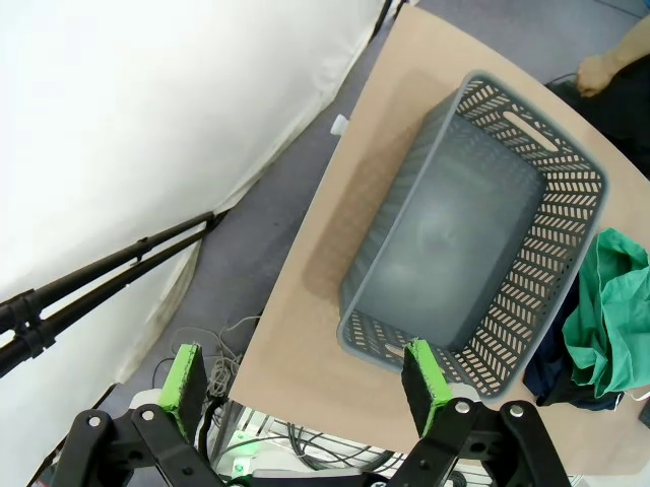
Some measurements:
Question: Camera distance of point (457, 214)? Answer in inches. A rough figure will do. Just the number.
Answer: 18

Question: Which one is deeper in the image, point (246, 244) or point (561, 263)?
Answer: point (246, 244)

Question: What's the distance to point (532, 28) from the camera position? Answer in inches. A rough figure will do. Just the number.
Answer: 49

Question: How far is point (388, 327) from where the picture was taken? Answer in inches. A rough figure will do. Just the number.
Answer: 18

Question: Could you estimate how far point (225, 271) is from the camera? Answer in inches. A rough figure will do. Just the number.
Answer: 50

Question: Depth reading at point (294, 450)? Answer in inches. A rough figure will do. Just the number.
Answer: 25

